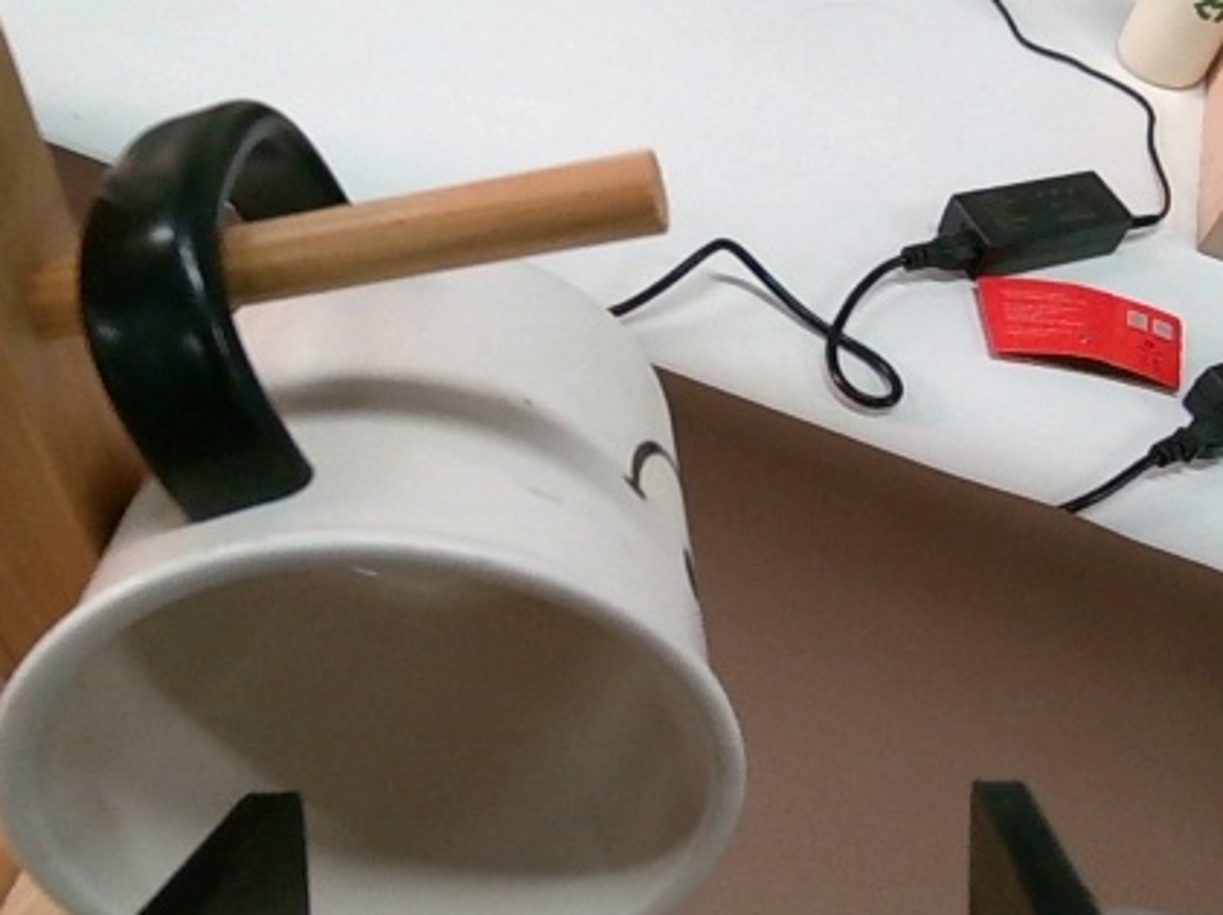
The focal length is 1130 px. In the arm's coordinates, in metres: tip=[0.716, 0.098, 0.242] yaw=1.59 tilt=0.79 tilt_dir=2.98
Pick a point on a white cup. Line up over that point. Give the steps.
White cup: pixel (445, 643)
Going straight down, the gripper lands at: (636, 835)
Gap right in the picture ≈ -0.034 m
Gap up in the picture ≈ 0.039 m
Picture right, in the arm's axes = (cos(yaw), sin(yaw)) = (cos(1.59), sin(1.59)) = (-0.019, 1.000)
Picture up, in the arm's axes = (-sin(yaw), cos(yaw)) = (-1.000, -0.019)
Move = gap right · picture right + gap up · picture up = -0.034 · (-0.019, 1.000) + 0.039 · (-1.000, -0.019) = (-0.038, -0.035) m
Target = tip + move = (0.716, 0.098) + (-0.038, -0.035) = (0.678, 0.063) m
Length of the move = √((-0.038)² + (-0.035)²) = 0.052 m
Lined up to begin with (within 0.02 m)? 0.052 ≥ 0.02, so no
